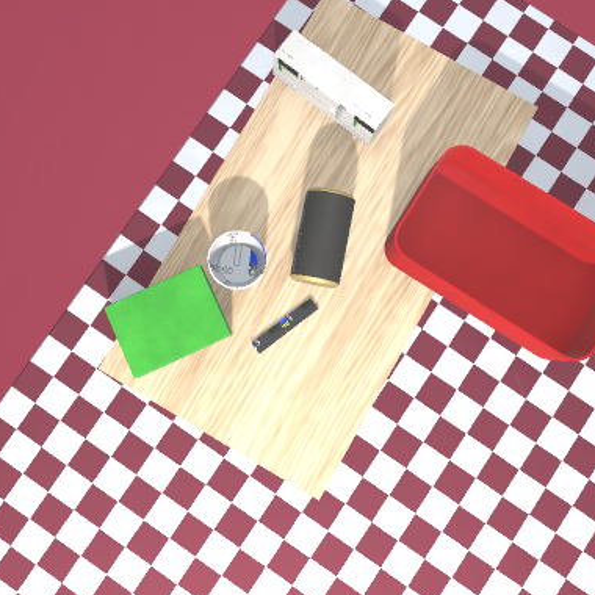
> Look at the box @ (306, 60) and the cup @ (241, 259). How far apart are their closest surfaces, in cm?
20.0
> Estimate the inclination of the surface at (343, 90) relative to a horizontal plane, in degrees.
0
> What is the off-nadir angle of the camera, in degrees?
4
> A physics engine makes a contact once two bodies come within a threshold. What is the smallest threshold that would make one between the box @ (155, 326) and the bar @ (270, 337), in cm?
2.6
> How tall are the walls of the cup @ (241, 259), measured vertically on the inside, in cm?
5.1
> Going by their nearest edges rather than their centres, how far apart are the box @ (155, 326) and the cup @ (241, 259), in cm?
0.9
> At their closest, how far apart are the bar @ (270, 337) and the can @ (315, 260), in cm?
1.7
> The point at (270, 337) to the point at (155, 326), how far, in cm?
15.3
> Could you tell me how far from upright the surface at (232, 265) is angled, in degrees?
90
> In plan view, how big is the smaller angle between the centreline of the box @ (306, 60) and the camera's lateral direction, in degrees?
38
